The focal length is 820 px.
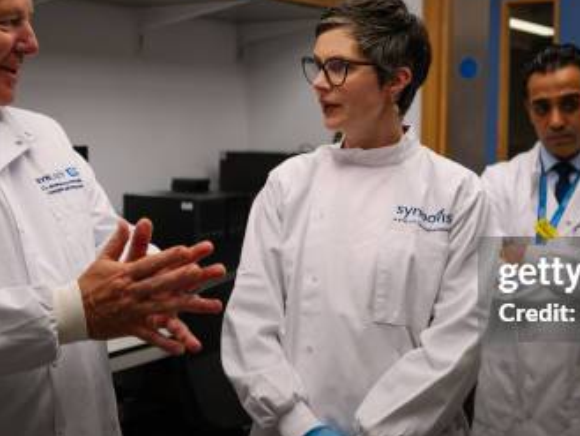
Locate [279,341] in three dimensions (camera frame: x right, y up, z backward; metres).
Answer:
(-0.02, -0.23, -1.52)

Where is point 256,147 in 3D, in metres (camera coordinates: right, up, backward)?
(-0.15, 0.31, -3.65)

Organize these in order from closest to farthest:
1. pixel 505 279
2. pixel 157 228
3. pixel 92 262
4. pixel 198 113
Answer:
pixel 92 262
pixel 505 279
pixel 157 228
pixel 198 113

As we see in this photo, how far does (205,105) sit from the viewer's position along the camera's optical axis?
3.45m

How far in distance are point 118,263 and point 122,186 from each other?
1.89 m

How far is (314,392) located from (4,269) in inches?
21.9

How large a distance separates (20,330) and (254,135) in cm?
253

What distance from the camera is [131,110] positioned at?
10.2 feet

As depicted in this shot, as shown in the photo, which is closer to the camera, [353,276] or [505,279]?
[353,276]

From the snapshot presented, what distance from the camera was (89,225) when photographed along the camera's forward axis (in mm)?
1509

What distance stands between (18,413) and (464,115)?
2.28 metres

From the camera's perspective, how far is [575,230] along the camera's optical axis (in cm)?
197

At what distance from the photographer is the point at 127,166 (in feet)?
10.2

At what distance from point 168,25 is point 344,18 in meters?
1.82

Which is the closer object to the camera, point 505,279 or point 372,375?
point 372,375

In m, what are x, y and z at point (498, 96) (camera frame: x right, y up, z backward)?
(0.81, 0.47, -3.10)

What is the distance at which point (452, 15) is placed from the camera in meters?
3.17

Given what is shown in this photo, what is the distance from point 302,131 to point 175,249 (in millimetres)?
2305

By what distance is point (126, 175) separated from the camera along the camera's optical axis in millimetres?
3114

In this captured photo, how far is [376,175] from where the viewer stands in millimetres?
1551

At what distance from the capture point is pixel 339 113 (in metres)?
1.52

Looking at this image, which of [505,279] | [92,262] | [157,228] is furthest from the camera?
[157,228]

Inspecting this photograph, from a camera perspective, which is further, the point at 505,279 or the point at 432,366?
the point at 505,279
